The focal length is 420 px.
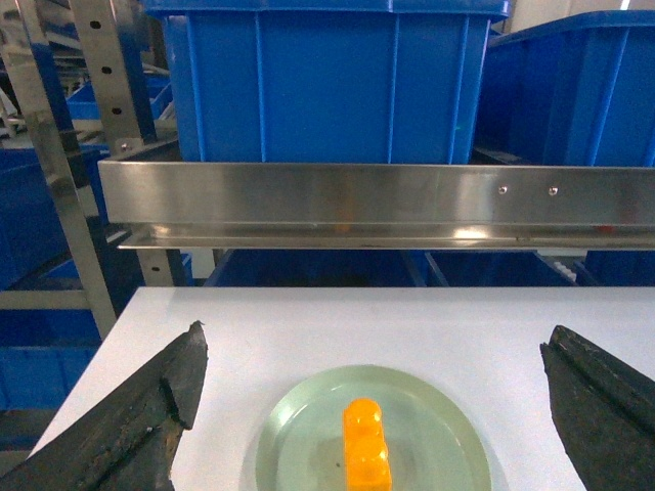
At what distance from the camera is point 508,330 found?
0.48 m

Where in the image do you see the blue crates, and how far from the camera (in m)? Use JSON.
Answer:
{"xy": [322, 86], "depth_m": 0.407}

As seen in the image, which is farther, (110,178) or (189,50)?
(110,178)

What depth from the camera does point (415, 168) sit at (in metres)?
0.43

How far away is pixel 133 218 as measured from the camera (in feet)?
1.50

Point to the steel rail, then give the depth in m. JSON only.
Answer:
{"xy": [379, 205], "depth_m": 0.447}

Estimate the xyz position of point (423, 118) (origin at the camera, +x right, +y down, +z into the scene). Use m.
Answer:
(0.089, -0.141, 0.418)

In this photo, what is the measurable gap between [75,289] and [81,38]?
375 millimetres

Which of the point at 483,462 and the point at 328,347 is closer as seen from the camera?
the point at 483,462

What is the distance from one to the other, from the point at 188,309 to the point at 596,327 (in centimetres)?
48.9

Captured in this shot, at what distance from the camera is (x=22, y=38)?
47.9cm

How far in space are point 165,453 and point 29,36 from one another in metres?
0.59

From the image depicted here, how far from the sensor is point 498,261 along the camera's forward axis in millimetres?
1187

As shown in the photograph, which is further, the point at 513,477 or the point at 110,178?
the point at 110,178

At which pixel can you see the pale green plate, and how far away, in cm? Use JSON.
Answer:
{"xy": [298, 431], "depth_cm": 35.6}

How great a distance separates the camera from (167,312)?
50.5cm

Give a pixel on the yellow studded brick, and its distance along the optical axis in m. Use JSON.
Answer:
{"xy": [367, 445], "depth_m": 0.295}

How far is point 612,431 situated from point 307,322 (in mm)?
418

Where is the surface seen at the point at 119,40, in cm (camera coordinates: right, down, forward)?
(-25.4, -25.6, 48.7)

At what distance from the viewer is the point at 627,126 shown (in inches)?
17.15

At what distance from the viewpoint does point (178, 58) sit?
15.69 inches
